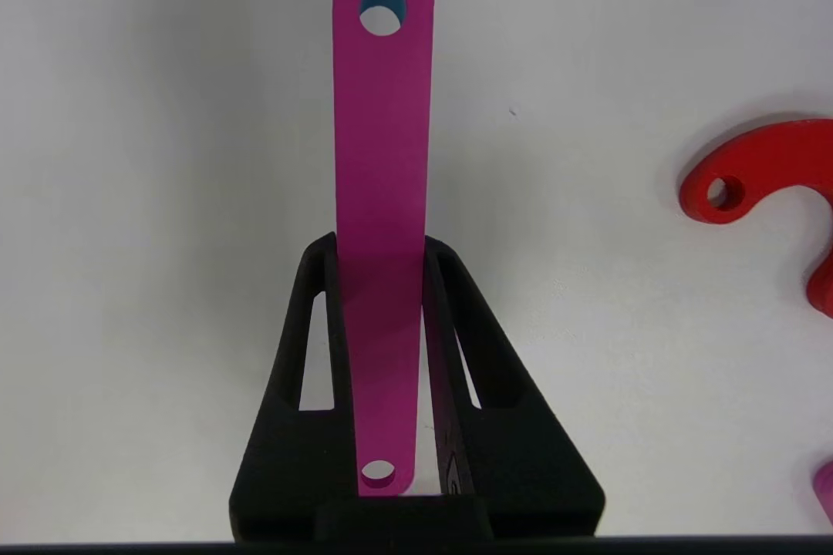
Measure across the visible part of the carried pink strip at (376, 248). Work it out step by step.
Actual size ≈ 2.1 cm
Opposite edges: (337, 248), (424, 248)
Apparent size = 424 − 337 = 87 px
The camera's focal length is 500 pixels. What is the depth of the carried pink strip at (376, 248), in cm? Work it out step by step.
Depth = focal length × actual size ÷ apparent size = 500 × 2.1 ÷ 87 = 12.1 cm
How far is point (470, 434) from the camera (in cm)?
7.7
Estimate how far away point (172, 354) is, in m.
0.18
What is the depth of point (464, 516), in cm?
6.0
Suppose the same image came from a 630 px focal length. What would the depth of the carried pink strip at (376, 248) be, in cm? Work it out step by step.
Depth = focal length × actual size ÷ apparent size = 630 × 2.1 ÷ 87 = 15.2 cm
